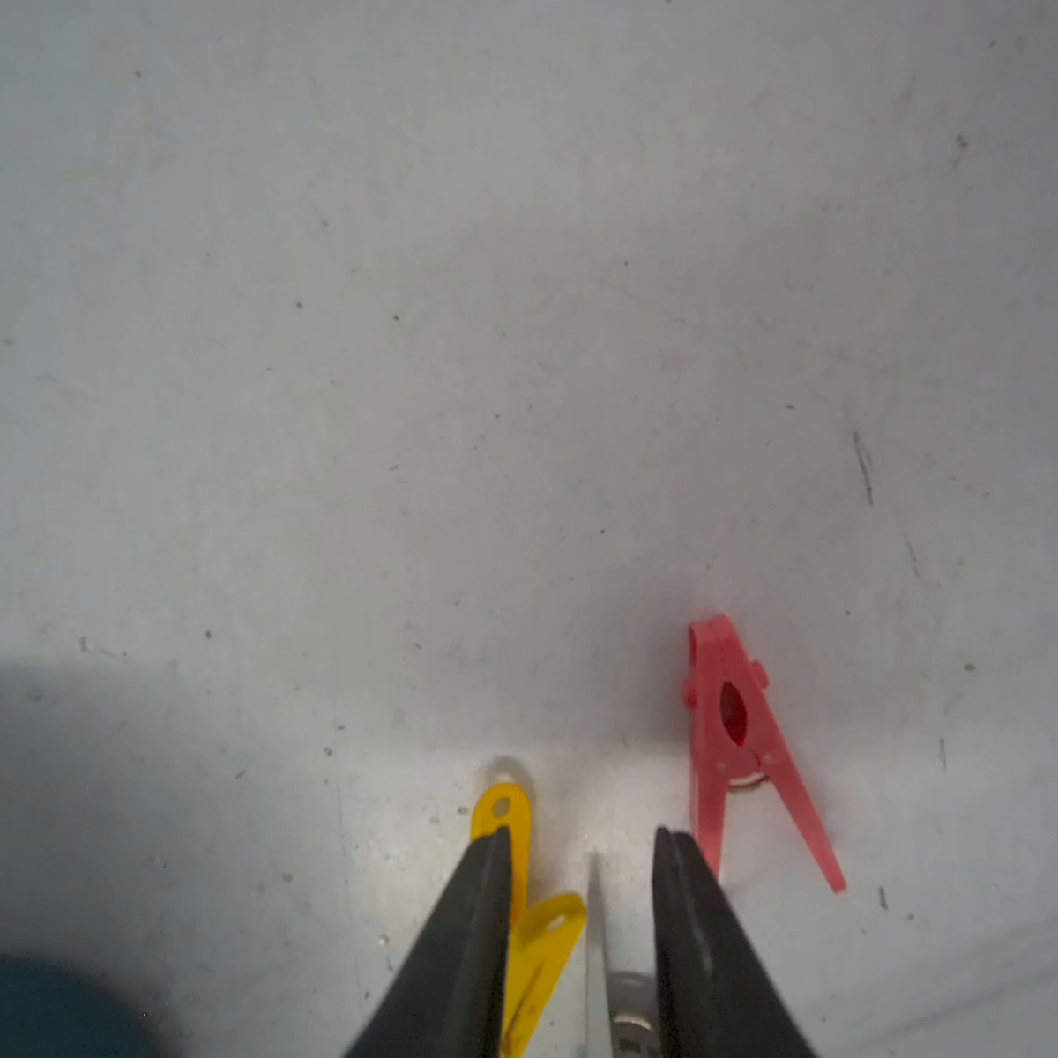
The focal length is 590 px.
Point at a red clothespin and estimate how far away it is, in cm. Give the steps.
Location: (741, 755)
Edge pixels: (692, 786), (787, 749)
Size in pixels = √((787 - 692)² + (786 - 749)²) = 102 px
Real size ≈ 1.9 cm
Depth = focal length · real size / size in pixels = 590 · 1.9 / 102 = 11.0 cm
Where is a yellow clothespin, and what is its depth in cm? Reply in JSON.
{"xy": [547, 927], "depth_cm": 11.2}
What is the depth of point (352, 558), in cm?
12.2
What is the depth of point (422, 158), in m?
0.12
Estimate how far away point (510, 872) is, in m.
0.09
